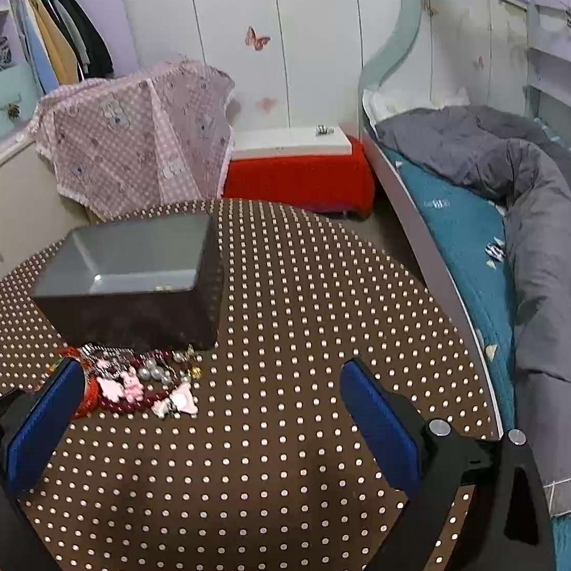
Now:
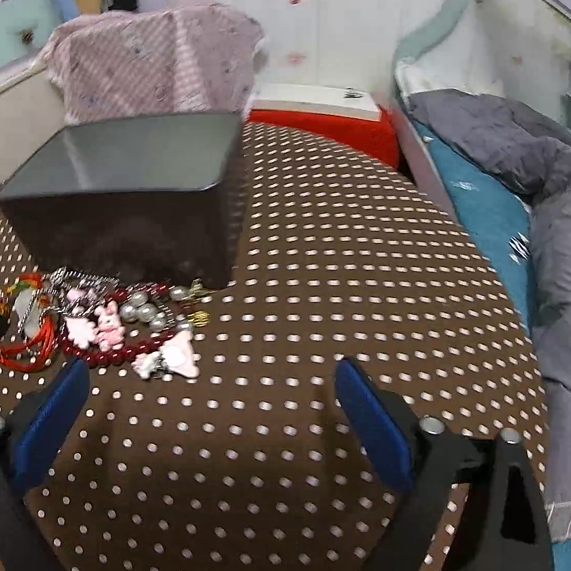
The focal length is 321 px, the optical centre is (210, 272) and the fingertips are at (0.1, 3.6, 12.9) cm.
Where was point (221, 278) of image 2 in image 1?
[209, 341]
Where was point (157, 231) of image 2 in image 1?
[156, 311]
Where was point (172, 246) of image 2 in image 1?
[169, 321]
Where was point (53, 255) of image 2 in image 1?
[79, 333]
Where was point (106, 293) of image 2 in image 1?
[126, 361]
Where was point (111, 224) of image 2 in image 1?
[121, 306]
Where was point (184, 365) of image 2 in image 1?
[188, 406]
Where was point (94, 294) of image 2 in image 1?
[117, 363]
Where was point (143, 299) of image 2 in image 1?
[154, 363]
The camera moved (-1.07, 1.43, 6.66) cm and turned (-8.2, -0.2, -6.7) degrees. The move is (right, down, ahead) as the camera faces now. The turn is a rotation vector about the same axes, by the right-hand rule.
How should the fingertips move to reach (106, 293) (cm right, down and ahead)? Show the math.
In image 1: (126, 361)
Lens distortion: too large to triangulate
Depth: about 17.4 cm
Right of the camera: about -5.9 cm
Down from the camera: about 1.2 cm
Offset = (right, down, depth) - fingertips = (-5.9, 1.2, 17.4) - (0.1, 3.6, 12.9) = (-6.0, -2.4, 4.5) cm
Would the fingertips close on that exact spot? no
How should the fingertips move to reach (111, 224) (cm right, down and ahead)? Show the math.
In image 1: (121, 306)
Lens distortion: too large to triangulate
Depth: about 16.0 cm
Right of the camera: about -5.1 cm
Down from the camera: about -2.5 cm
Offset = (right, down, depth) - fingertips = (-5.1, -2.5, 16.0) - (0.1, 3.6, 12.9) = (-5.2, -6.1, 3.1) cm
Would the fingertips close on that exact spot? no
